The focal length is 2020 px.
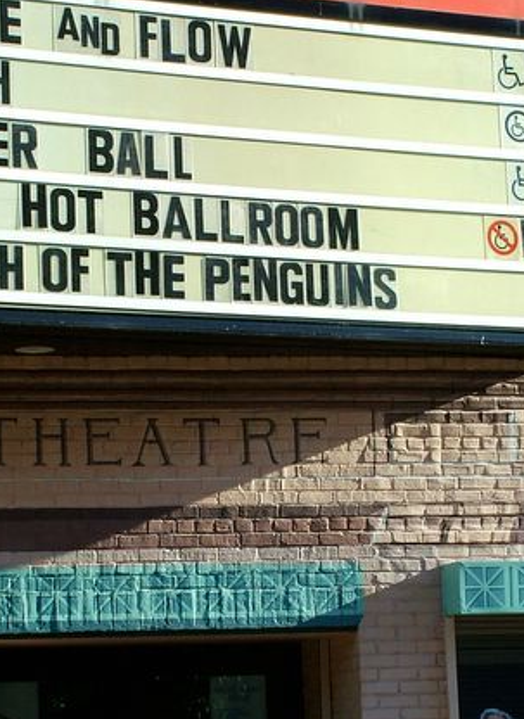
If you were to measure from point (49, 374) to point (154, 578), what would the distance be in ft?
4.02

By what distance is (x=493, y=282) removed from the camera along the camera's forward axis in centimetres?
1106

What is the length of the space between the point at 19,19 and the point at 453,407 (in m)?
3.28

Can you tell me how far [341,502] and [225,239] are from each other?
171 cm

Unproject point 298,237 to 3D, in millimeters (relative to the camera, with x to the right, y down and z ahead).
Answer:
(190, -637, 10637)

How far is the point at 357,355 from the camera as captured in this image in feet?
36.6

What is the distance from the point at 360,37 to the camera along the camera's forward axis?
1096 centimetres

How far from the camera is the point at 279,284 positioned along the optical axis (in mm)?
10548

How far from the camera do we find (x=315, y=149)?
423 inches

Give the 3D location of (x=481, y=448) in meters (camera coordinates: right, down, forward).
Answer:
(1.25, 0.51, 11.51)

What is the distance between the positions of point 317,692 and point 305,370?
1.94m

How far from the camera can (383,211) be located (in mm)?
10849

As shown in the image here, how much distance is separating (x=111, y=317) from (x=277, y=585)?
1.85 m

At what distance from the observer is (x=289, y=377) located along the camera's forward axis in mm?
11195

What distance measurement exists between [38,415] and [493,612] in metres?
2.68

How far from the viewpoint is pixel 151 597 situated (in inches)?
424

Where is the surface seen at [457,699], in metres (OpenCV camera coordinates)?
(1.09, 1.89, 11.16)

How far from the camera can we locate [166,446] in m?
11.0
